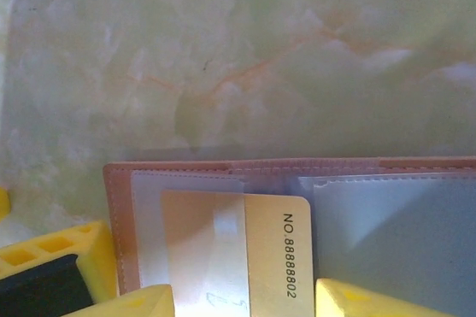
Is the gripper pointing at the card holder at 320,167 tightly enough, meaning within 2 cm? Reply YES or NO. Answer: NO.
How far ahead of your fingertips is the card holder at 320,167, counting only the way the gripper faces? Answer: About 2.0 cm.
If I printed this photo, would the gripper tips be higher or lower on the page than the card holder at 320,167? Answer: Lower.
